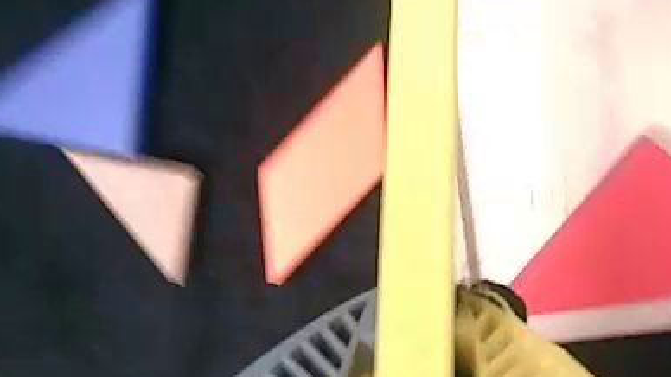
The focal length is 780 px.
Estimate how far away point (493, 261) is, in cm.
23.3
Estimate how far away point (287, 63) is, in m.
0.217
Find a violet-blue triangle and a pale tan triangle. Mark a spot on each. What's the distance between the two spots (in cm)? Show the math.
Violet-blue triangle: pixel (70, 83), depth ≈ 20.9 cm
Pale tan triangle: pixel (144, 210), depth ≈ 22.1 cm
Offset across the image ≈ 3.7 cm
Depth offset = 22.1 − 20.9 = 1.2 cm
Distance = √(offset across the image² + depth offset²) = √(3.7² + 1.2²) = 3.9 cm
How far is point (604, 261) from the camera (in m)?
0.233
